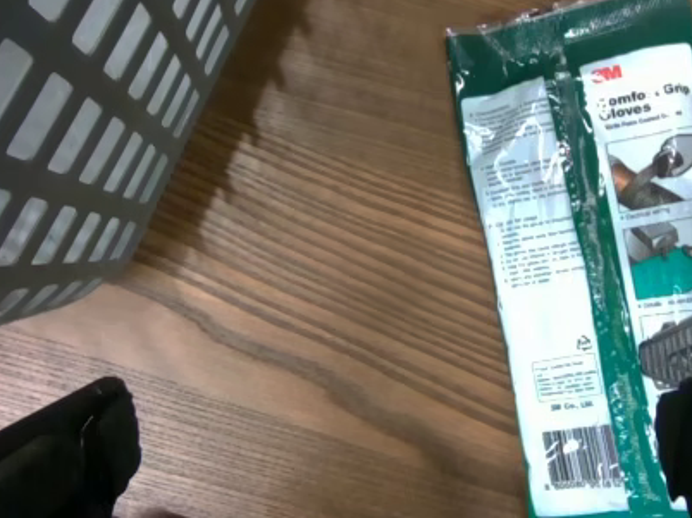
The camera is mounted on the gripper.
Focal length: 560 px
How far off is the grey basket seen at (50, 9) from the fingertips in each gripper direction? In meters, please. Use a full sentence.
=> Along the gripper's own axes, the grey basket seen at (50, 9) is offset from the fingertips by 0.095 metres left, 0.055 metres up and 0.086 metres forward.
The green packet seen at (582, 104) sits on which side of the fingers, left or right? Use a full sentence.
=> To line up with the green packet seen at (582, 104), the gripper must shift right.
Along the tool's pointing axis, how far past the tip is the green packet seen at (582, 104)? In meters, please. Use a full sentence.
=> To be level with the green packet seen at (582, 104), the gripper must still advance 0.254 metres.
